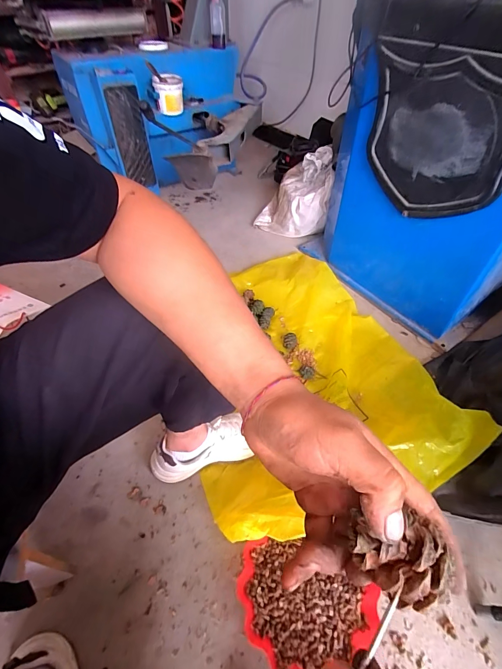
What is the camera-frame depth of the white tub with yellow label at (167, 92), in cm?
131.2
